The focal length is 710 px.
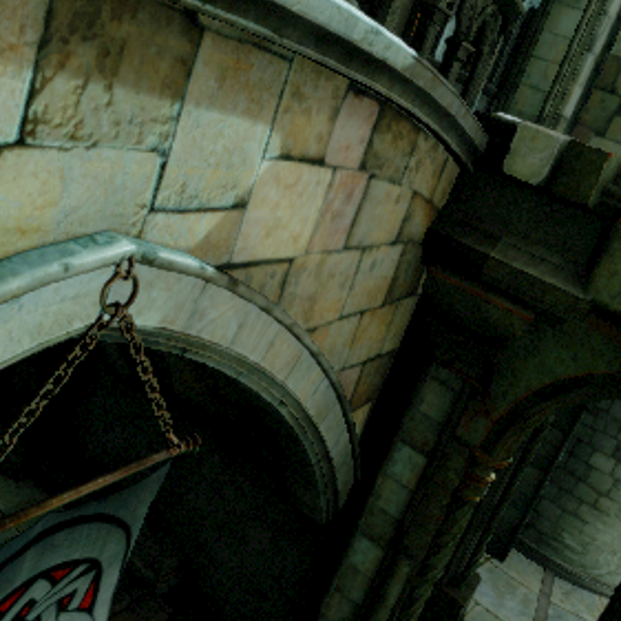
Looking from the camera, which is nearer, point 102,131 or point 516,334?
point 102,131

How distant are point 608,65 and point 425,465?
9753mm

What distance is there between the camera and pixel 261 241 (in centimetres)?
433

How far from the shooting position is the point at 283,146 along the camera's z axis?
4.05 meters

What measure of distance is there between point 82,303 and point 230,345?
1.36 m

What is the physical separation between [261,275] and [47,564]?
80.1 inches

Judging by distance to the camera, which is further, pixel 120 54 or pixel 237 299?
pixel 237 299

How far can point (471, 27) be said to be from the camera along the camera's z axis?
5.85 metres

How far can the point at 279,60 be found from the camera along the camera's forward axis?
12.0 feet

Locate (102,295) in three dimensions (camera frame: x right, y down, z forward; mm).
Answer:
(-905, -70, 3112)

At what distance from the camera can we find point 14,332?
2877mm

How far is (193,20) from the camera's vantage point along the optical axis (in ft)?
9.97

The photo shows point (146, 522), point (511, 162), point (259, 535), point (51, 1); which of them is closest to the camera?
point (51, 1)

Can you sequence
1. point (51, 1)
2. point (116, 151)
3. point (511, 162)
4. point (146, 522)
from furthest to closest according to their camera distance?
1. point (146, 522)
2. point (511, 162)
3. point (116, 151)
4. point (51, 1)

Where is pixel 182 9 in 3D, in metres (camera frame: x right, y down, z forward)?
(-0.54, -1.26, 2.96)

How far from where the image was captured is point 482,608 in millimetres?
13185

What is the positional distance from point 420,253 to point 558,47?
4764 mm

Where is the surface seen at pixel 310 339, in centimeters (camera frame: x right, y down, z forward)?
(0, 20, 515)

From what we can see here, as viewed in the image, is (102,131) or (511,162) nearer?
(102,131)

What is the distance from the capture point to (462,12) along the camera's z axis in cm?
570

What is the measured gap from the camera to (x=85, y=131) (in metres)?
2.85

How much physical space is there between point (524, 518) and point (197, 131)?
1314cm

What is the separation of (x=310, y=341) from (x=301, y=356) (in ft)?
0.68
